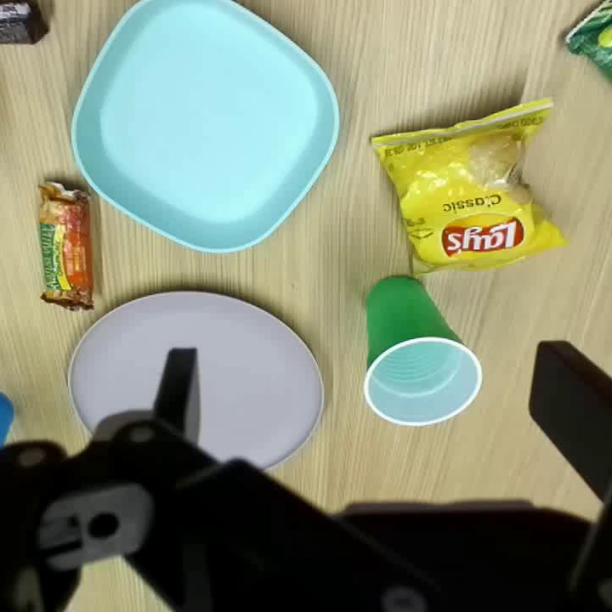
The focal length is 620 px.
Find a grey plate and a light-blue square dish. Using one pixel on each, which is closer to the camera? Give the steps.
Grey plate: at (261, 385), depth ≈ 65.1 cm
Light-blue square dish: at (204, 130), depth ≈ 50.5 cm
Compare the depths: 50.5 < 65.1
Closer to the camera: light-blue square dish
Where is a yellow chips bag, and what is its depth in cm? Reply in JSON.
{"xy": [479, 226], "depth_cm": 49.6}
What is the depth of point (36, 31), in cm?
45.2
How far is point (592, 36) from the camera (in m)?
0.448
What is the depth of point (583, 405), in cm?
13.5
